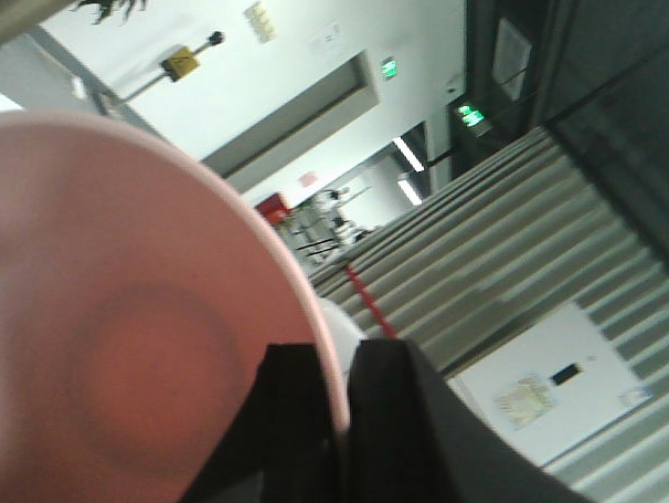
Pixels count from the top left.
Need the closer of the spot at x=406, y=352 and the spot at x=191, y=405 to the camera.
The spot at x=406, y=352.
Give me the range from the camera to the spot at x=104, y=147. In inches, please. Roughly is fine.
That's 5 inches.
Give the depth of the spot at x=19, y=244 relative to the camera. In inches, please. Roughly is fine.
It's 5 inches away.
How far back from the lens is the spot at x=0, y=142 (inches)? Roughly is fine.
About 4 inches from the camera.
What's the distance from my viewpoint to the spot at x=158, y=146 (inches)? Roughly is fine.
The spot at x=158, y=146 sits about 4 inches away.
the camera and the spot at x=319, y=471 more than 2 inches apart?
yes
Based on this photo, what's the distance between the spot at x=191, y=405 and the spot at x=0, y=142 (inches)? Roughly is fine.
3 inches or so.
